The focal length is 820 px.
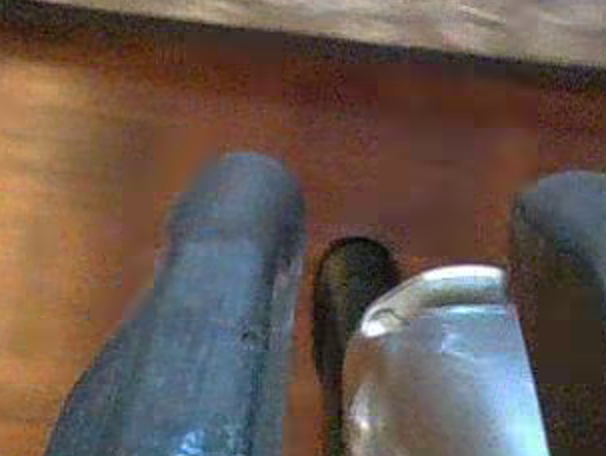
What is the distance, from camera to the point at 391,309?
324mm

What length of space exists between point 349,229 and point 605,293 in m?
0.608

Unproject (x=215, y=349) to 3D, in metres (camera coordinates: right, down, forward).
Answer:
(-0.007, 0.010, 0.065)

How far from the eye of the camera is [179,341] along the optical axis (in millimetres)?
65

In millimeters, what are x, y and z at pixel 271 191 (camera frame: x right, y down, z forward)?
(-4, -4, 90)

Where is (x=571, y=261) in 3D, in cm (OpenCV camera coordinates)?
(2.7, 0.3, 8.0)

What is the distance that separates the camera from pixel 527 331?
3.91 inches

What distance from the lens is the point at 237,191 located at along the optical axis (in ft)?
0.293

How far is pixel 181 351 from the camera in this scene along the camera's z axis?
0.065 metres

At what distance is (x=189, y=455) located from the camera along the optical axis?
5.9 centimetres

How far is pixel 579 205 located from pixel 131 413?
0.051 meters

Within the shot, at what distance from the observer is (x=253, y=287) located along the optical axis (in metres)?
0.072

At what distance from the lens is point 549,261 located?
0.088m

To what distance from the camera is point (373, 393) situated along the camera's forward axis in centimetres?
29.2
